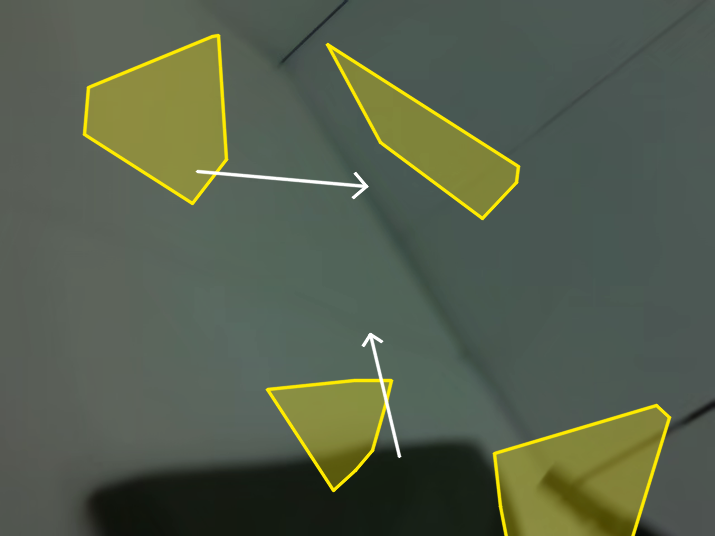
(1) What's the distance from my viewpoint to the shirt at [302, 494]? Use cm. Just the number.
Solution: 34.2
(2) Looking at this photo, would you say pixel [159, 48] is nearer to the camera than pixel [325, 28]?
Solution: Yes.
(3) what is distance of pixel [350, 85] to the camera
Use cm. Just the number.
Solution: 100.5
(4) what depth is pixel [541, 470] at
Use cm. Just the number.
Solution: 71.4
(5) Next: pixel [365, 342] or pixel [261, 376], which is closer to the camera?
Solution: pixel [261, 376]
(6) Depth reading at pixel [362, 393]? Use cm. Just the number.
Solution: 48.7
